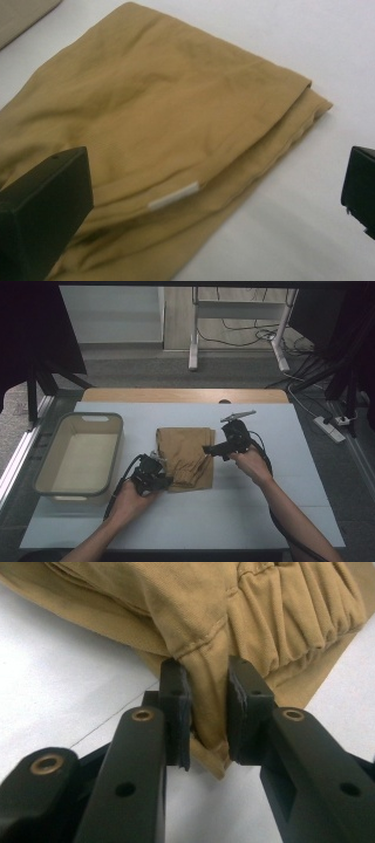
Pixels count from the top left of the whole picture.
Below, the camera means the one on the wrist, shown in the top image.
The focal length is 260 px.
how about the spot at pixel [37, 250], is it farther than 4 inches from the camera
Return a boolean.
=> False
Which one is more distant from the lens: the spot at pixel [4, 18] or the small white tag at pixel [174, 196]? Answer in a sentence.
=> Depth comparison of the spot at pixel [4, 18] and the small white tag at pixel [174, 196]: the farther is the spot at pixel [4, 18].
Tell me the distance from the viewpoint to the spot at pixel [177, 115]. Round it. Answer in a sentence.
=> Relative to the camera, the spot at pixel [177, 115] sits at a depth of 7 inches.
What's the camera's distance to the spot at pixel [20, 131]? Round it. Answer in a sentence.
=> The camera's distance to the spot at pixel [20, 131] comes out to 6 inches.
What is the depth value of the spot at pixel [200, 258]? Round it. Answer in a sentence.
=> From where the picture was taken, the spot at pixel [200, 258] is about 6 inches away.
